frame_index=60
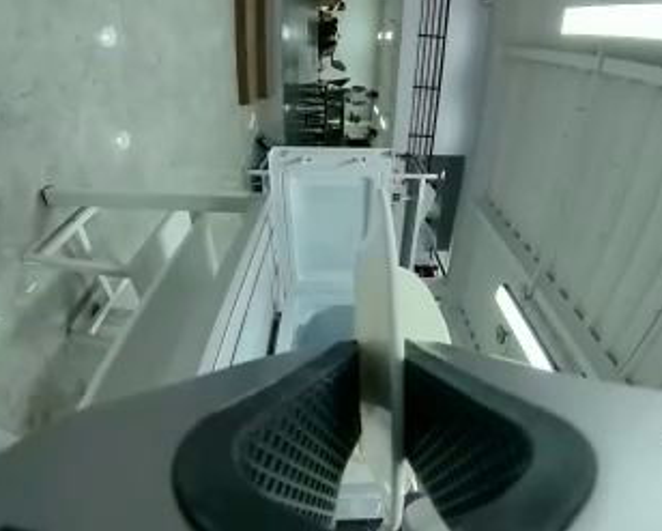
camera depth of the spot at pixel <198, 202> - 81 centimetres
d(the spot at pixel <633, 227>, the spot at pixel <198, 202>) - 243 centimetres
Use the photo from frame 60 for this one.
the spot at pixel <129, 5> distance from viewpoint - 103 centimetres
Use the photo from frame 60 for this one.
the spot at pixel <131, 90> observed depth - 124 centimetres
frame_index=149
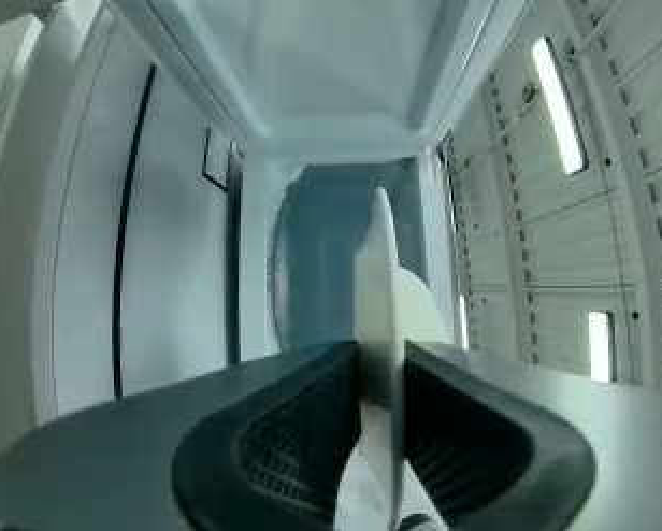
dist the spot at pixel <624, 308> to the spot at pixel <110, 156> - 265 centimetres
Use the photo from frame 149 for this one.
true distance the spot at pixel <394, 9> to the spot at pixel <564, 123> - 229 centimetres
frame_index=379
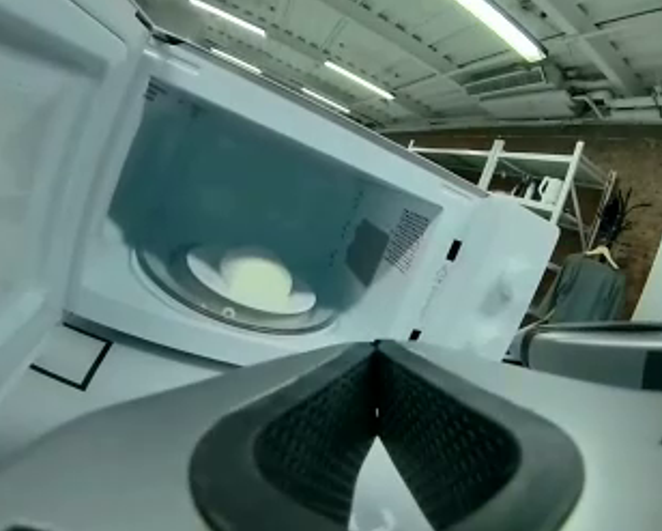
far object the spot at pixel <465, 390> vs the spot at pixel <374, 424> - the spot at pixel <374, 424>
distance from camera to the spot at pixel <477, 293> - 30 centimetres
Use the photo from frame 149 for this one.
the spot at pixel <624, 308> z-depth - 173 centimetres
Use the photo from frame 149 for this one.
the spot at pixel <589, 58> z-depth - 149 centimetres
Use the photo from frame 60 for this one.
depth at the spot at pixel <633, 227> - 158 centimetres
